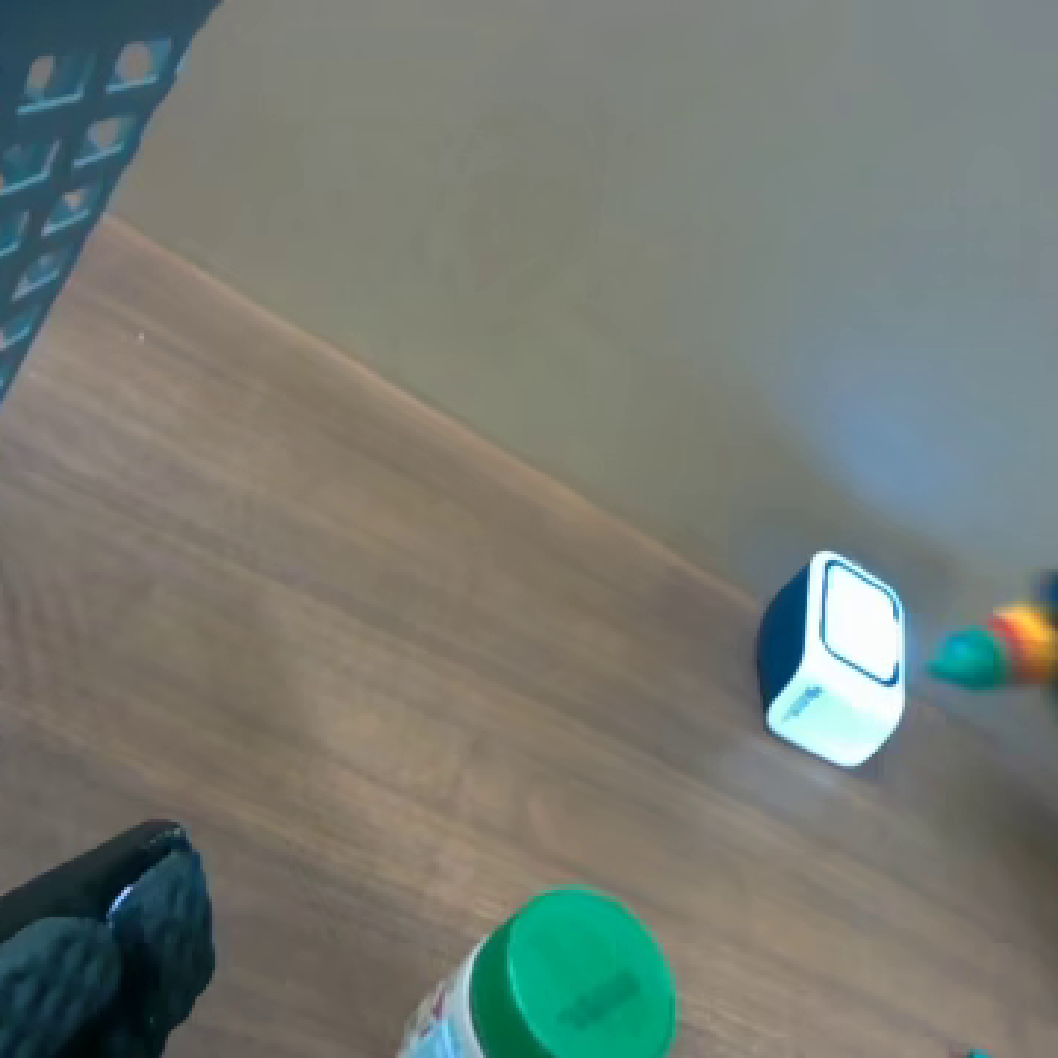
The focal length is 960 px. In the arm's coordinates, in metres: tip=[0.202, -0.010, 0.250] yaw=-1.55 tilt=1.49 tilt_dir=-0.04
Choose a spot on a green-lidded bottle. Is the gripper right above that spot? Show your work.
Green-lidded bottle: pixel (561, 991)
Spot straight below the gripper: below the image
Offset right in the image ≈ 0.051 m
Offset up in the image ≈ 0.063 m
Image right, in the arm's axes = (cos(yaw), sin(yaw)) = (cos(-1.55), sin(-1.55)) = (0.021, -1.000)
Image up, in the arm's axes = (-sin(yaw), cos(yaw)) = (1.000, 0.021)
Move = offset right × image right + offset up × image up = 0.051 × (0.021, -1.000) + 0.063 × (1.000, 0.021) = (0.064, -0.050) m
Target = tip + move = (0.202, -0.010) + (0.064, -0.050) = (0.266, -0.060) m
Length of the move = √(0.064² + (-0.050)²) = 0.081 m
Lined up (within 0.02 m)? 0.081 ≥ 0.02, so no
